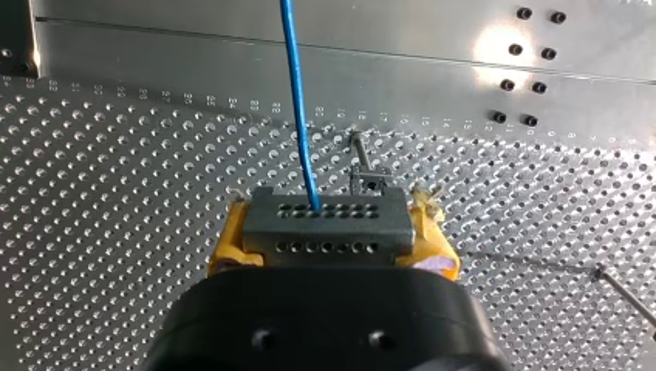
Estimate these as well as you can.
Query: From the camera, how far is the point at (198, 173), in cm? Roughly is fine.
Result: 48 cm
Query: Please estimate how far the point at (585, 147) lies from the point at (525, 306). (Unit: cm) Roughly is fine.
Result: 19 cm
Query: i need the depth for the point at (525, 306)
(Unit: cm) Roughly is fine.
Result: 54 cm
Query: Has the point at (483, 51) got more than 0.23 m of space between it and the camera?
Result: Yes
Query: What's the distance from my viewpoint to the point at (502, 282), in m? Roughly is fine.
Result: 0.53 m
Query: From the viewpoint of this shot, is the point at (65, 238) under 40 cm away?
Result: No
